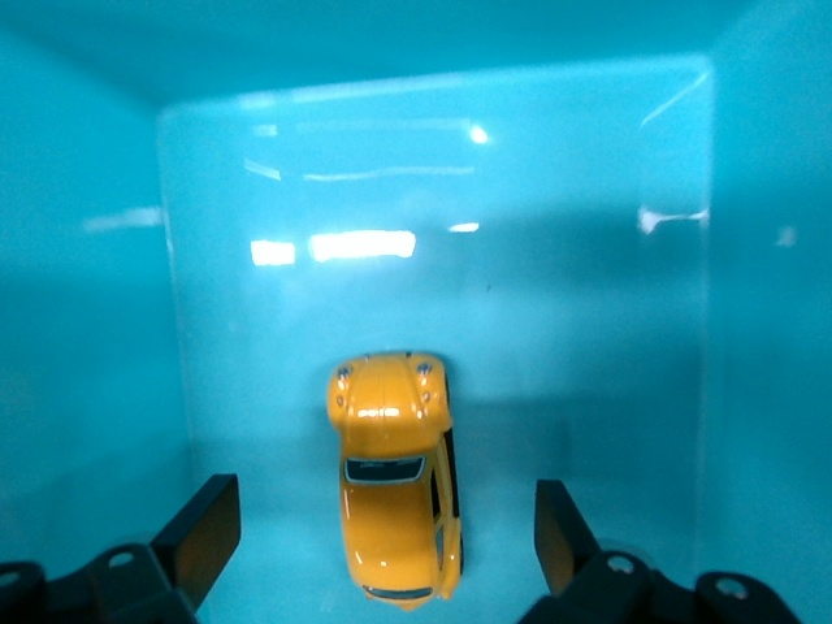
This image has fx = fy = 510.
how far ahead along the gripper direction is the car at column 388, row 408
3.0 centimeters.
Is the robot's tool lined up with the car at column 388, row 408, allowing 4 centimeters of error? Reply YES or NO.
YES.
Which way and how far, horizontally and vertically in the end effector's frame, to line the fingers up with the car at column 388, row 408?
Left by 0.2 centimeters / up by 2.5 centimeters.
